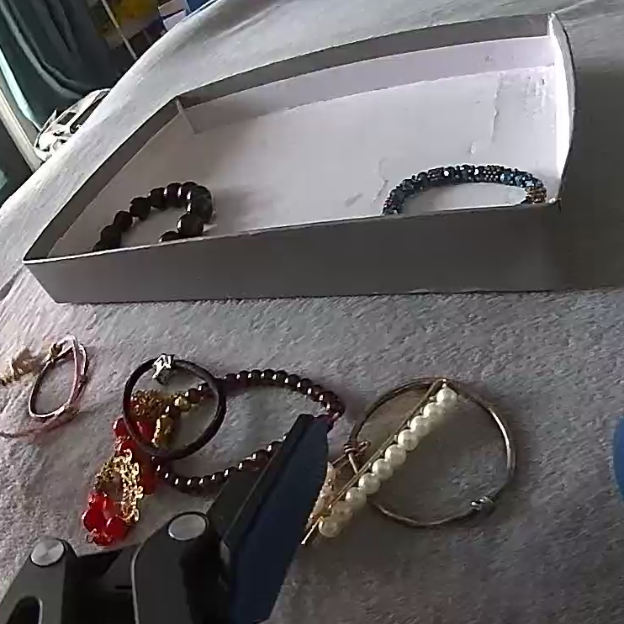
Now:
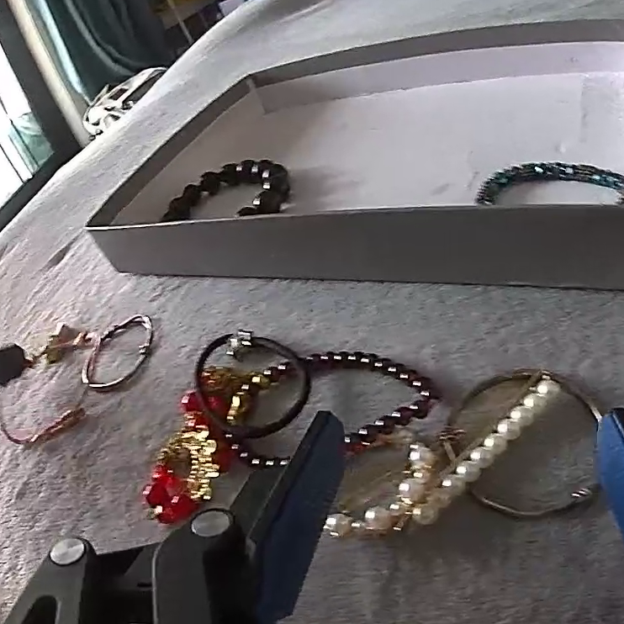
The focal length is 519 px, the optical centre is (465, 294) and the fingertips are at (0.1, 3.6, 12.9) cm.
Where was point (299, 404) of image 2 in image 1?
[215, 424]
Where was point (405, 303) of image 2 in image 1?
[315, 317]
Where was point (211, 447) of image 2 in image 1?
[136, 470]
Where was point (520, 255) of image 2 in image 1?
[425, 262]
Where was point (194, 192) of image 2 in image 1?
[125, 218]
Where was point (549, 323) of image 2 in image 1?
[452, 329]
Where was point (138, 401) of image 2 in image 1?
[76, 429]
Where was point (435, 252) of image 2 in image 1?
[344, 265]
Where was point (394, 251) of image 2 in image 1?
[307, 267]
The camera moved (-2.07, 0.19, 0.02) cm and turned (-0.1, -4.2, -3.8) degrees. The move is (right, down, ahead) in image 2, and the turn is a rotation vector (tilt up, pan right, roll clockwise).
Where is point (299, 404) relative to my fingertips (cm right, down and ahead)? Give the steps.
Match in image 1: (215, 424)
Lens distortion: too large to triangulate
Depth by eye ~ 16.0 cm
Right of the camera ~ -5.4 cm
Down from the camera ~ 3.6 cm
From the fingertips = (right, down, depth) - fingertips = (-5.4, 3.6, 16.0) - (0.1, 3.6, 12.9) = (-5.5, 0.0, 3.1) cm
If I closed now, would that point be between the fingertips? no
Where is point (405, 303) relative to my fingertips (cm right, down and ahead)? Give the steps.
Match in image 1: (315, 317)
Lens distortion: too large to triangulate
Depth by eye ~ 19.0 cm
Right of the camera = (x - centre x) * depth / focal length = (405 - 465) * 19.0 / 519 = -2.2 cm
Down from the camera = (y - centre y) * depth / focal length = (303 - 294) * 19.0 / 519 = 0.3 cm
From the fingertips = (right, down, depth) - fingertips = (-2.2, 0.3, 19.0) - (0.1, 3.6, 12.9) = (-2.3, -3.3, 6.1) cm
If I closed now, would that point be between the fingertips? no
